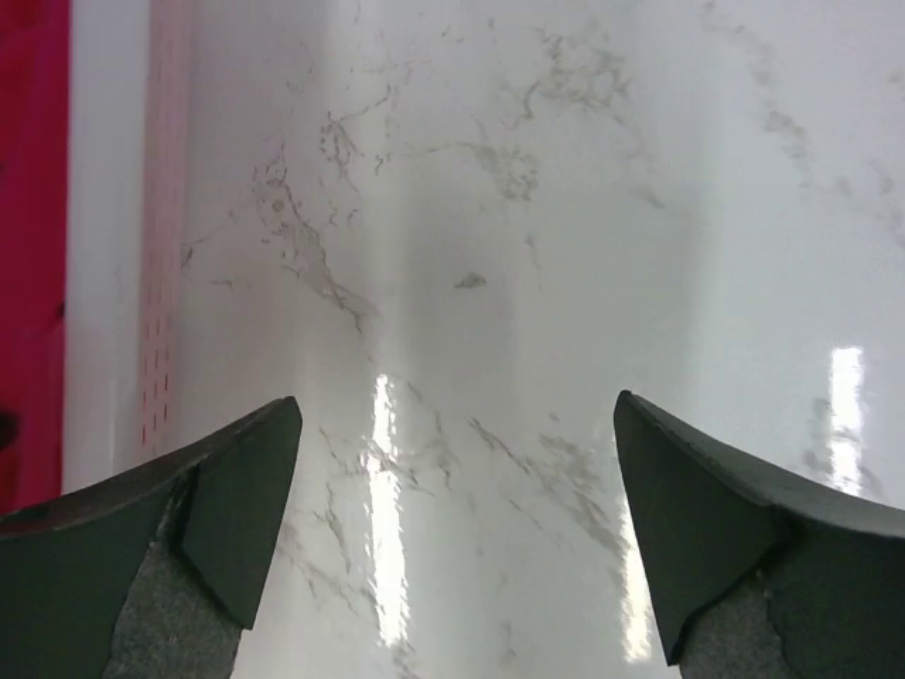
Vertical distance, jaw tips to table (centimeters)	6
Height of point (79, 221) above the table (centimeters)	10
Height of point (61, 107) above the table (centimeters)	10
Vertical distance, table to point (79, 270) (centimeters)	10
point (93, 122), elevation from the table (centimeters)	10
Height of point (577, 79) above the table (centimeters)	0
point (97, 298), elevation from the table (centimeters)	10
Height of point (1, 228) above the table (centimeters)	10
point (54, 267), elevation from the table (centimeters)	10
